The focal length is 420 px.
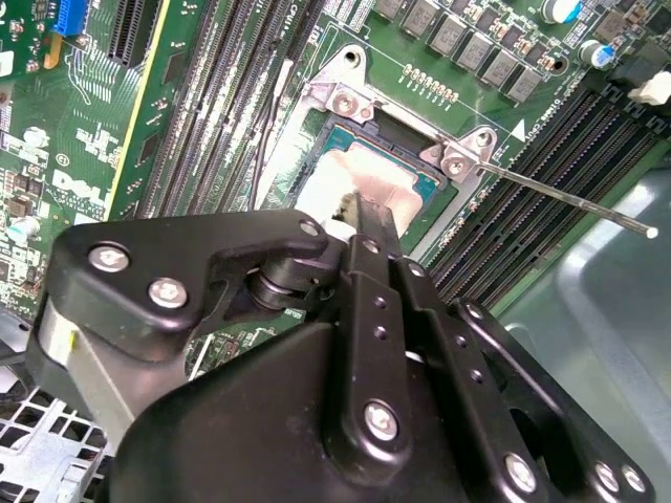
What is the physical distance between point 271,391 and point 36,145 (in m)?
0.154

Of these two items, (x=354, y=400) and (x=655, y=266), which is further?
(x=655, y=266)

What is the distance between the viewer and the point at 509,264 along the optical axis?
0.180m

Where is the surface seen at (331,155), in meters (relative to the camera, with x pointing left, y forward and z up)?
(0.001, 0.150, 0.034)

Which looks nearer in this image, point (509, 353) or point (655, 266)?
point (509, 353)

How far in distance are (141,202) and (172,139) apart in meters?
0.030

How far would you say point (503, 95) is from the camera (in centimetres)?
14.4

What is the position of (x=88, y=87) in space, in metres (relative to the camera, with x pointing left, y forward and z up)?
(0.088, 0.148, 0.058)

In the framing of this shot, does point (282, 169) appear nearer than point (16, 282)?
Yes

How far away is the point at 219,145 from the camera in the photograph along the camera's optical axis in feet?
0.510

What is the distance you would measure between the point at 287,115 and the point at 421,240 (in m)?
0.074

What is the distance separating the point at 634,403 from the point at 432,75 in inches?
4.90

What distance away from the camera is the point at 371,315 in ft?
0.282

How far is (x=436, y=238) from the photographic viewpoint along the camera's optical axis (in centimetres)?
17.5

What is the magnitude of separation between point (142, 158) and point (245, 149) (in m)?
0.036

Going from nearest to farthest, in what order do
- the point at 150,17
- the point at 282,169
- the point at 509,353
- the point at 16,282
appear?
the point at 509,353 < the point at 150,17 < the point at 282,169 < the point at 16,282

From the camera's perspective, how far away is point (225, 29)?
134 mm

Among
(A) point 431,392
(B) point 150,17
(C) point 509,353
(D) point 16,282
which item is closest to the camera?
(A) point 431,392

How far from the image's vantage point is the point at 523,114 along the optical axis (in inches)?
5.81

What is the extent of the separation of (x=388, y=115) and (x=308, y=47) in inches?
1.40

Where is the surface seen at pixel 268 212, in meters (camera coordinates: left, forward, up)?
(0.017, 0.111, 0.010)

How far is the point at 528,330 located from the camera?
0.180 m

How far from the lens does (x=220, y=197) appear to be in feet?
0.550
